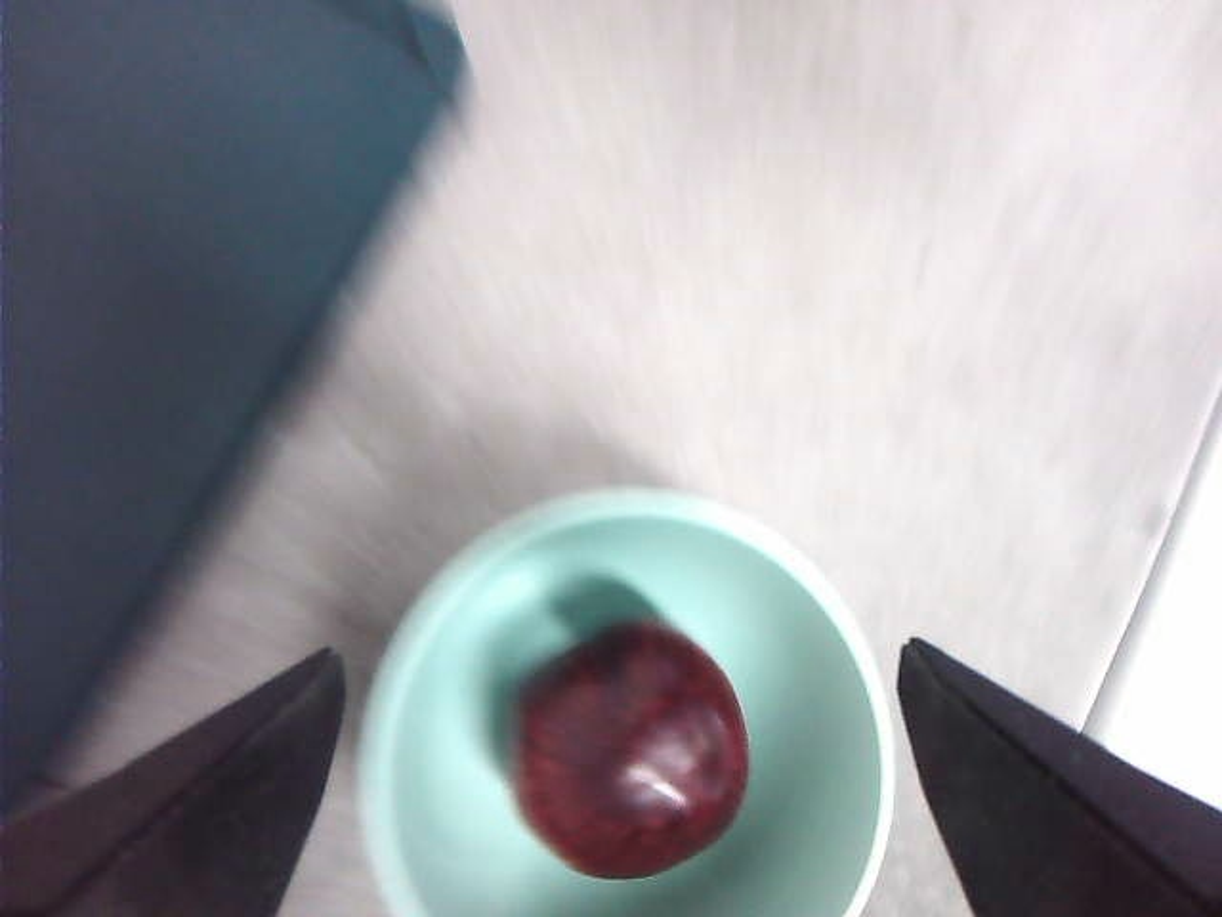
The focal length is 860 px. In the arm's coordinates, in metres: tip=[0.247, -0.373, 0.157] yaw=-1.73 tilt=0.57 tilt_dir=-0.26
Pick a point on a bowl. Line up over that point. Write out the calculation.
Bowl: at (566, 568)
Where the gripper would land: (609, 658)
Offset right in the image ≈ -0.011 m
Offset up in the image ≈ 0.025 m
Image right, in the arm's axes = (cos(yaw), sin(yaw)) = (cos(-1.73), sin(-1.73)) = (-0.159, -0.987)
Image up, in the arm's axes = (-sin(yaw), cos(yaw)) = (0.987, -0.159)
Move = offset right × image right + offset up × image up = -0.011 × (-0.159, -0.987) + 0.025 × (0.987, -0.159) = (0.026, 0.007) m
New position = tip + move = (0.247, -0.373) + (0.026, 0.007) = (0.273, -0.366) m
Length of the move = √(0.026² + 0.007²) = 0.027 m
Lined up before the move (within 0.02 m)? 0.027 ≥ 0.02, so no
